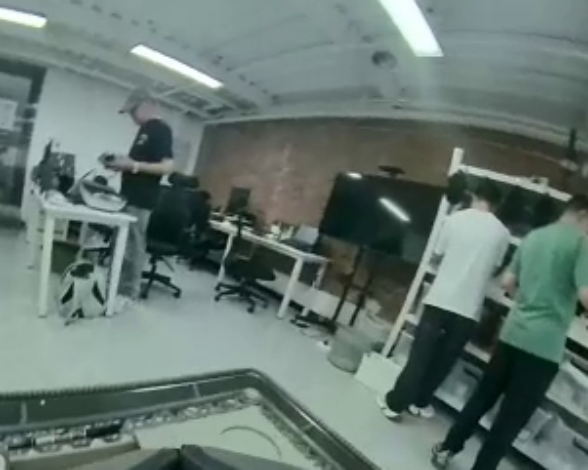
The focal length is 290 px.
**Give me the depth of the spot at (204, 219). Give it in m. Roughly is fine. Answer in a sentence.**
It's about 3.8 m away.

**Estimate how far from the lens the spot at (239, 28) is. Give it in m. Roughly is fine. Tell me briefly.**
2.9 m or so.

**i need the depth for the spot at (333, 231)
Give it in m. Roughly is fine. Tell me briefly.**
3.3 m from the camera.

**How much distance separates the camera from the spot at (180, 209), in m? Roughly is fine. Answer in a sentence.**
I'd estimate 2.6 m.

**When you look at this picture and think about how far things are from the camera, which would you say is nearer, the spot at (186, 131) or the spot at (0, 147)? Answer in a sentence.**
The spot at (0, 147) is the nearer one.

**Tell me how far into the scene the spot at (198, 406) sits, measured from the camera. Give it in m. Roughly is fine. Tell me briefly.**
Around 0.4 m.

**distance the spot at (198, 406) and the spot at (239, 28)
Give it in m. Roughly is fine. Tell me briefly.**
Somewhere around 3.5 m.

